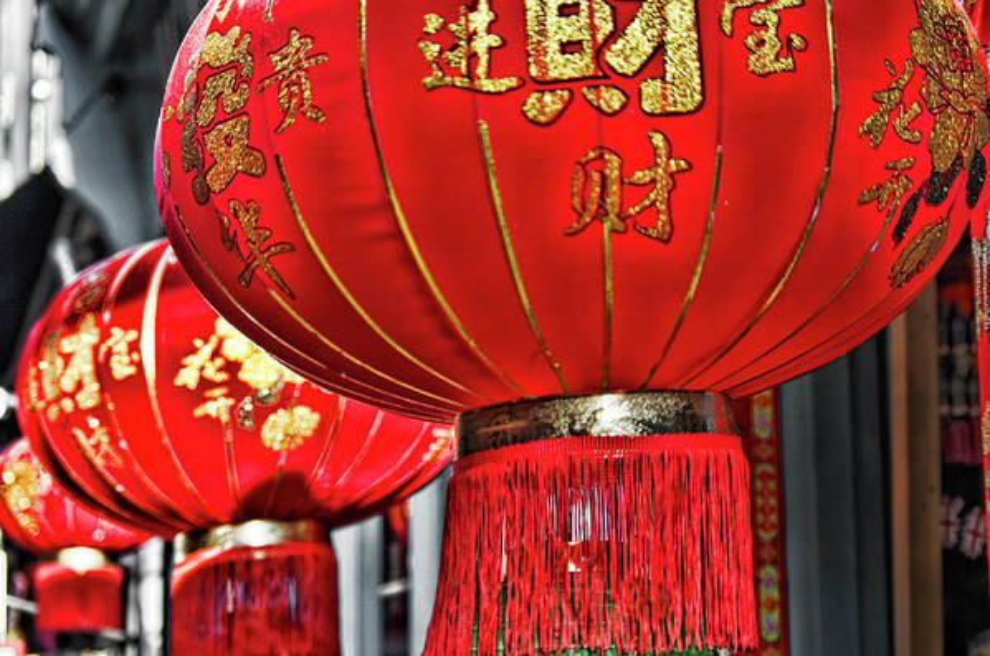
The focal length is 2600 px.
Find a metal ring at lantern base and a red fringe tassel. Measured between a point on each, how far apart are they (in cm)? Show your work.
Metal ring at lantern base: at (594, 418), depth ≈ 129.8 cm
Red fringe tassel: at (597, 547), depth ≈ 127.5 cm
Gap in the image plane ≈ 6.2 cm
Depth gap = 129.8 − 127.5 = 2.3 cm
Straight-line distance = √(gap in the image plane² + depth gap²) = √(6.2² + 2.3²) = 6.6 cm
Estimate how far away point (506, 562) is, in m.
1.294
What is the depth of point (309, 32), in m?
1.268
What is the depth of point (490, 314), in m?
1.250
